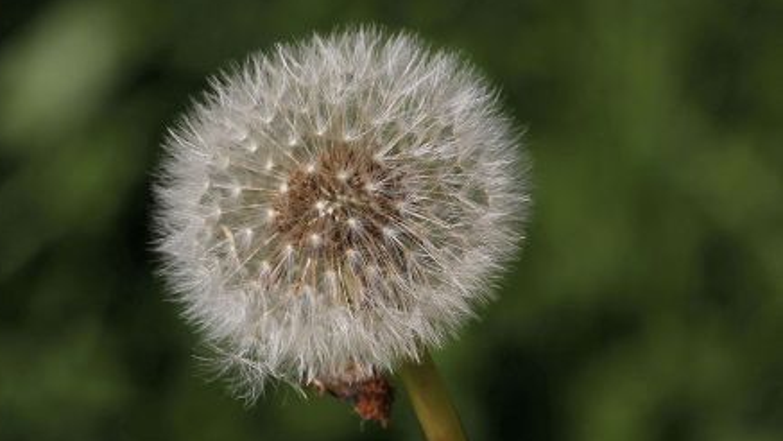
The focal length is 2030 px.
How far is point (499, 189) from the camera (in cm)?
23.2
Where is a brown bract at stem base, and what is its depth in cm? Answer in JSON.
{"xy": [362, 397], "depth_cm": 22.9}
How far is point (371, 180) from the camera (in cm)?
23.1
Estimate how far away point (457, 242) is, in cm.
23.2
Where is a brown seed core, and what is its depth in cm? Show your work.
Location: (339, 205)
Endpoints: (276, 230), (398, 178)
Apparent size = √((398 − 276)² + (230 − 178)²) = 133 px
Actual size ≈ 1.5 cm
Distance from the camera = focal length × actual size ÷ apparent size = 2030 × 1.5 ÷ 133 = 22.9 cm
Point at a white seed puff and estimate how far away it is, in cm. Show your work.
Location: (339, 205)
Endpoints: (189, 312), (493, 94)
Apparent size = √((493 − 189)² + (312 − 94)²) = 374 px
Actual size ≈ 4.3 cm
Distance from the camera = focal length × actual size ÷ apparent size = 2030 × 4.3 ÷ 374 = 23.3 cm
